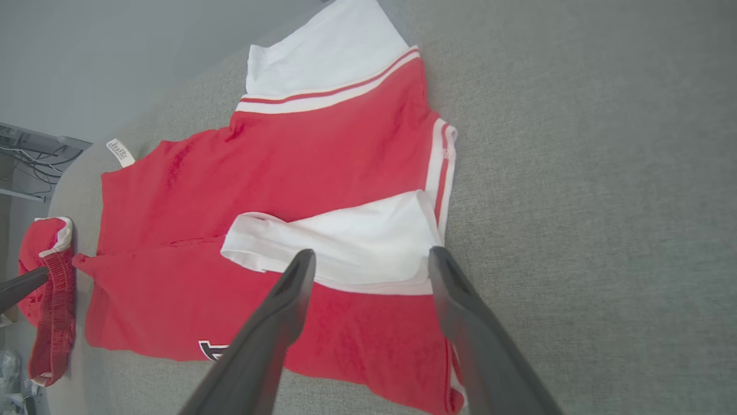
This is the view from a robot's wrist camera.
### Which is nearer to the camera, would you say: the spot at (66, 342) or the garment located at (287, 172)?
the garment located at (287, 172)

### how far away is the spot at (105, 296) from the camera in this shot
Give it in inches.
about 11.9in

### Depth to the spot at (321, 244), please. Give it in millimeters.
about 171mm

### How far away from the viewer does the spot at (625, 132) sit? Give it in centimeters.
about 14.3cm

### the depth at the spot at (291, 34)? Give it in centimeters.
about 26.8cm

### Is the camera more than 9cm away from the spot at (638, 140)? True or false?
true

